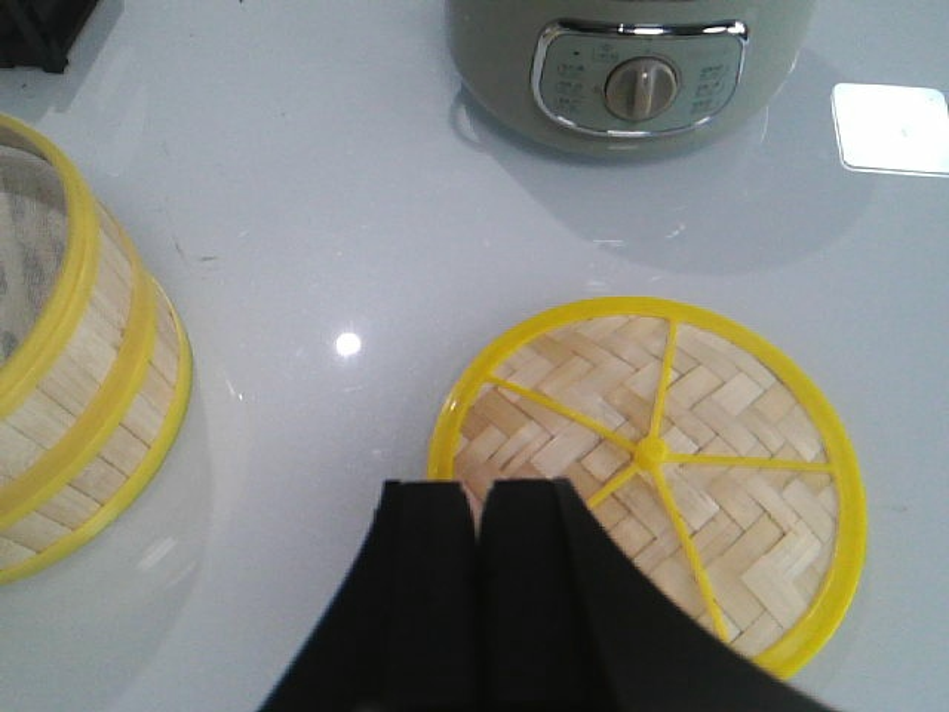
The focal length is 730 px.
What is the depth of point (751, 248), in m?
0.472
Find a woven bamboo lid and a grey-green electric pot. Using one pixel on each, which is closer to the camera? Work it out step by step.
Woven bamboo lid: pixel (700, 445), depth ≈ 36.8 cm
Grey-green electric pot: pixel (601, 77), depth ≈ 42.2 cm
Comparison: 36.8 < 42.2
Answer: woven bamboo lid
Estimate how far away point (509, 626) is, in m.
0.089
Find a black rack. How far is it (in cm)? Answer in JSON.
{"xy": [37, 28], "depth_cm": 54.1}
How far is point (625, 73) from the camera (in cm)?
41.6
